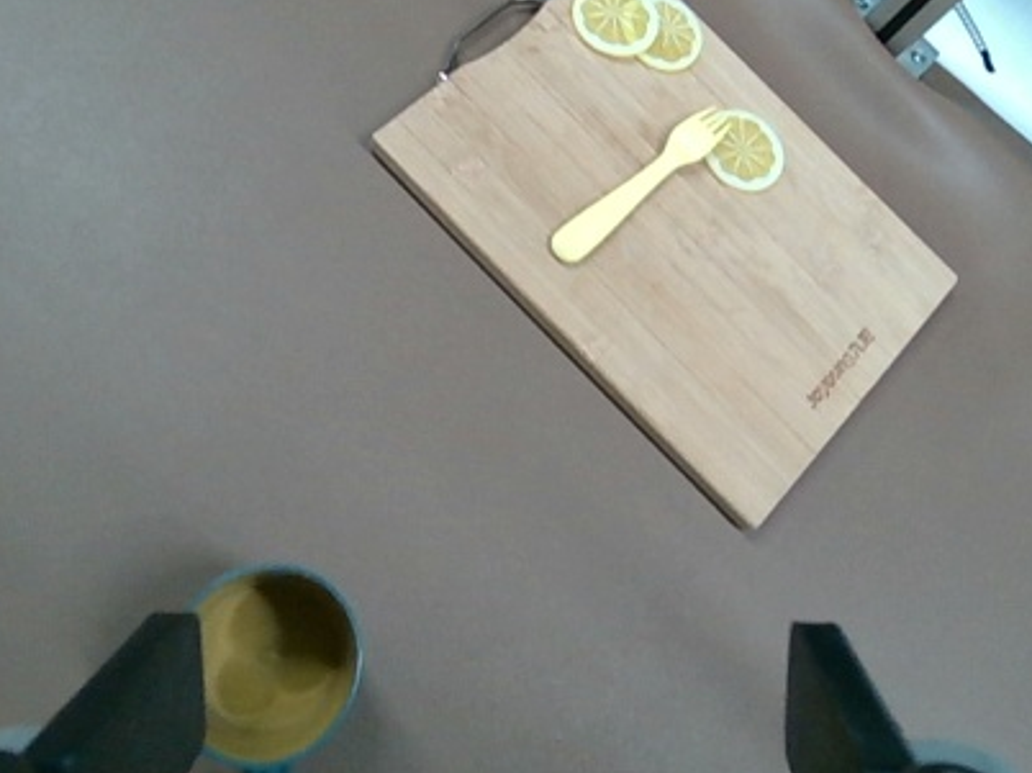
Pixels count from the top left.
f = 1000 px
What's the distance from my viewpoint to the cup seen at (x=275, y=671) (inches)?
18.5

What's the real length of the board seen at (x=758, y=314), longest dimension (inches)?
13.7

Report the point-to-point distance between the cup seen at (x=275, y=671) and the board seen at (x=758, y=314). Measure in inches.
13.7

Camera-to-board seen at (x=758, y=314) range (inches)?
24.8

